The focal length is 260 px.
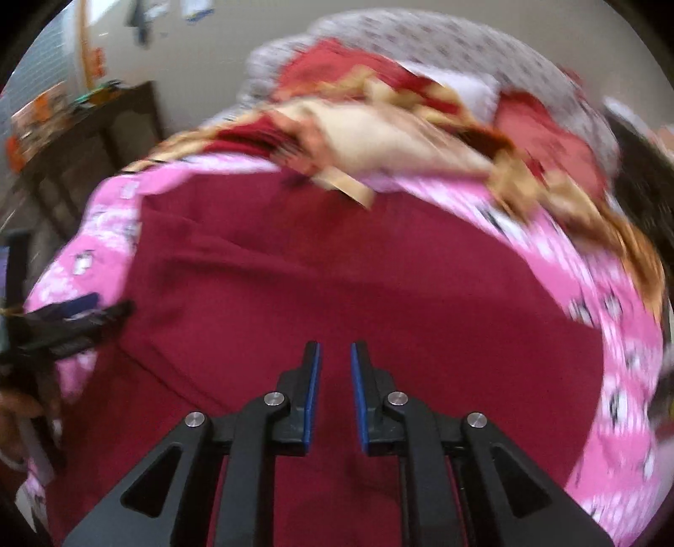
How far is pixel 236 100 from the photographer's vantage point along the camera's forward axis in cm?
101.4

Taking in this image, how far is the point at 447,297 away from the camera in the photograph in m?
0.148

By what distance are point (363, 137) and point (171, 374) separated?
25.3 cm

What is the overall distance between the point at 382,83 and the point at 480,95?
1.225 feet

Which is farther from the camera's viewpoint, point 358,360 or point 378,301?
point 378,301

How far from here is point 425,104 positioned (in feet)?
1.049

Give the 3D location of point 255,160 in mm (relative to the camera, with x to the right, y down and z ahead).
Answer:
(-94, -139, 263)

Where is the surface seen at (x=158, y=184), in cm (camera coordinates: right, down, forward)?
(-23.0, -12.6, 25.7)

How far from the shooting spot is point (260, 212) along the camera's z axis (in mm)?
191

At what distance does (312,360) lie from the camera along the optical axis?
0.318 feet

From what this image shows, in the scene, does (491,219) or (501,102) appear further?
(501,102)

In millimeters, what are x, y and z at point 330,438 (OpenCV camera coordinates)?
(-4, 83, 120)

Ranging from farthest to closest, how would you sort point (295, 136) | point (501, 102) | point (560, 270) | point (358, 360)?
point (501, 102), point (295, 136), point (560, 270), point (358, 360)

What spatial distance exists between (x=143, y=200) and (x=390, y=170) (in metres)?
0.256

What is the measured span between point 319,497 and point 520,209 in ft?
0.920

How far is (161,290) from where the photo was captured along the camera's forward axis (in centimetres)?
17.5

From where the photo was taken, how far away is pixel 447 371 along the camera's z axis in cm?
12.7

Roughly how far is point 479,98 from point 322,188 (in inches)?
23.89

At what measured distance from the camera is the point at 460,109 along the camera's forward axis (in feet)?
1.012

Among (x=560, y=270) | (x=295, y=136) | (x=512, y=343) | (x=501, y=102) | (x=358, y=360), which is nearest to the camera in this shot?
(x=358, y=360)

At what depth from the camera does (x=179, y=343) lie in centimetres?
15.7

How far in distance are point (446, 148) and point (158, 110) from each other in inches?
72.63

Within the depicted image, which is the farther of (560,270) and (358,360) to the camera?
(560,270)
